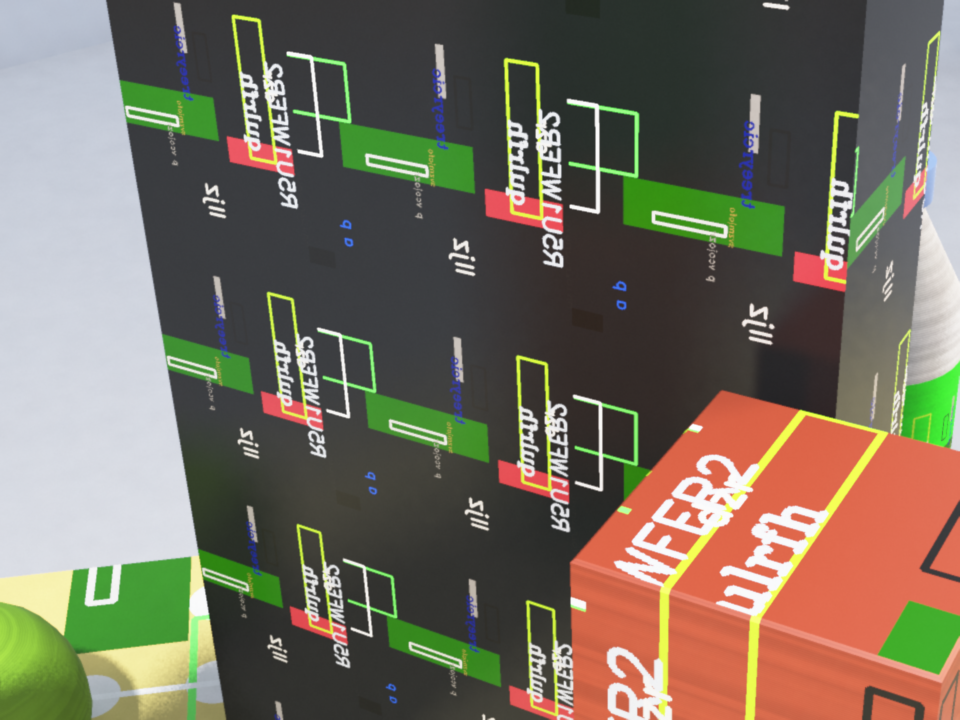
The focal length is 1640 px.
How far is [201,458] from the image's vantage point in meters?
0.48

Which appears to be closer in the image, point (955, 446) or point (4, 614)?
point (4, 614)

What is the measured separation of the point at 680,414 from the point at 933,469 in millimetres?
70

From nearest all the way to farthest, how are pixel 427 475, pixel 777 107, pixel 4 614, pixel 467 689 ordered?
1. pixel 777 107
2. pixel 427 475
3. pixel 467 689
4. pixel 4 614

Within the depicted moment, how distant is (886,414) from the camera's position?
1.319 ft

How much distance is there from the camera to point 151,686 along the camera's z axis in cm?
58.3

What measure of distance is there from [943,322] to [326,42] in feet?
0.81

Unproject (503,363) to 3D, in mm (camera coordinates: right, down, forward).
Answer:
(6, 1, 405)

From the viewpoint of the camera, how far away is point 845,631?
11.36 inches

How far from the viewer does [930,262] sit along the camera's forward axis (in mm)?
534

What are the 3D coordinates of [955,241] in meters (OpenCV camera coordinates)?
(0.765, -0.191, 2.635)

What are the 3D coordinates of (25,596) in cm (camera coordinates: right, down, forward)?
(-17.5, 9.1, 63.1)

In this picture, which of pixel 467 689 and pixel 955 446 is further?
pixel 955 446

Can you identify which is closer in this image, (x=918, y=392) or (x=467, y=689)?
(x=467, y=689)

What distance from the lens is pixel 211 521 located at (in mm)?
495

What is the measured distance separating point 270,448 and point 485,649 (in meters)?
0.08

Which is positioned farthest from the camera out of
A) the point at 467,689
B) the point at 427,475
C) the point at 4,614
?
the point at 4,614

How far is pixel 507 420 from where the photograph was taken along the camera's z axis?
413mm

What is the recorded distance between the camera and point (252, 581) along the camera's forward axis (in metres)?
0.50

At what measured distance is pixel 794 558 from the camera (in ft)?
1.01

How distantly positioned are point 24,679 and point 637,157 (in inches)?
10.40

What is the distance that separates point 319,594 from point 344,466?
0.171 feet

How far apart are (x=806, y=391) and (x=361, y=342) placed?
12.2 cm
